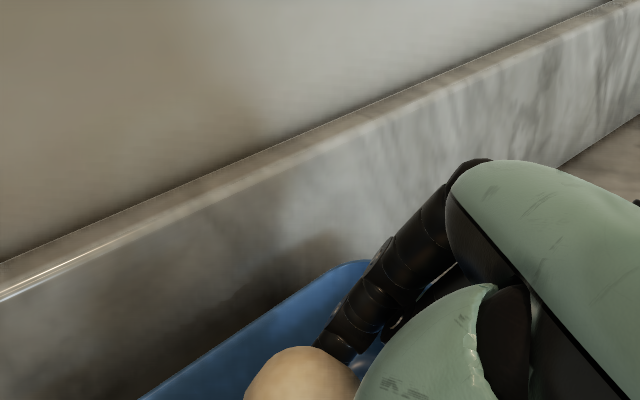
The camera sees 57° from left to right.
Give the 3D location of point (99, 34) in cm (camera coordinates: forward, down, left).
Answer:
(19.9, -5.6, 7.4)

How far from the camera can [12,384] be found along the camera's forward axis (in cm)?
20.1

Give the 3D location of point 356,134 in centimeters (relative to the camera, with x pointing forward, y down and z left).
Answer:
(26.9, -3.0, -1.7)

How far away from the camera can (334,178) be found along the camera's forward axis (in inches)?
10.57

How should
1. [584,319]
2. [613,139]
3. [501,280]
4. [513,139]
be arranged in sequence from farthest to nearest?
[613,139]
[513,139]
[501,280]
[584,319]

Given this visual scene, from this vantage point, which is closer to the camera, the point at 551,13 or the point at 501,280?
the point at 501,280

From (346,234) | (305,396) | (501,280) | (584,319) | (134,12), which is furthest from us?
(346,234)

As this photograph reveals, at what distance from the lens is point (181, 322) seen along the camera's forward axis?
0.787 feet

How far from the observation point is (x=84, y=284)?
20.5 centimetres

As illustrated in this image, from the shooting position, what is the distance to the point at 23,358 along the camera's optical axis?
200 millimetres

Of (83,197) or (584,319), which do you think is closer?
(584,319)

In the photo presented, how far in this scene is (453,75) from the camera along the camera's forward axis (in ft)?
1.03

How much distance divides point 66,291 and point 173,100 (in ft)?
0.26

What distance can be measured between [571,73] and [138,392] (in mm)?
317

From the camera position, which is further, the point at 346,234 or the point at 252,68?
the point at 346,234

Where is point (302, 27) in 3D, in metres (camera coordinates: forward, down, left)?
(0.253, -0.074, 0.008)

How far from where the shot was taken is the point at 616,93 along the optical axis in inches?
17.09

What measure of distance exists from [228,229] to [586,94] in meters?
0.29

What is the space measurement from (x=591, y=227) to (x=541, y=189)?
0.02 meters

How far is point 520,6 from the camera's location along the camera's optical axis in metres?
0.35

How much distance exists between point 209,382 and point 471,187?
13.7 centimetres

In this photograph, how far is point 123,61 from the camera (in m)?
0.21

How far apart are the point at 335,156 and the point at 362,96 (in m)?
0.04
